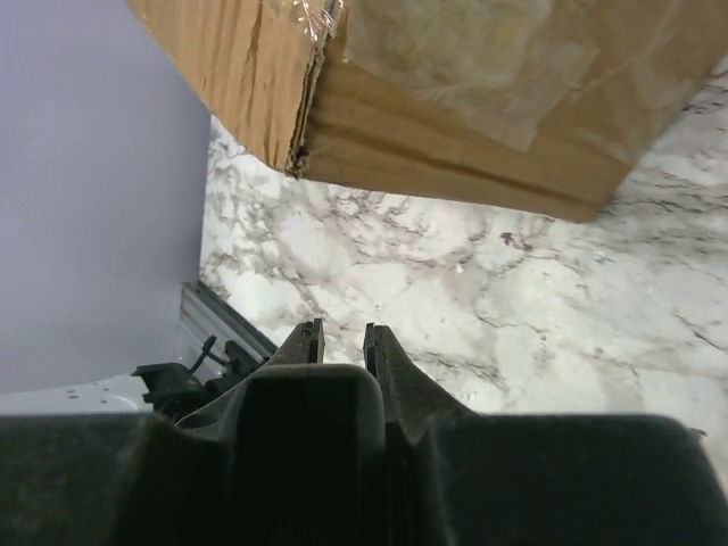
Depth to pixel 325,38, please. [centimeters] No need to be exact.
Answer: 11 cm
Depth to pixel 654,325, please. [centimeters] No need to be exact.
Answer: 24 cm
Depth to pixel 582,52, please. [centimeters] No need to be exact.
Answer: 15 cm
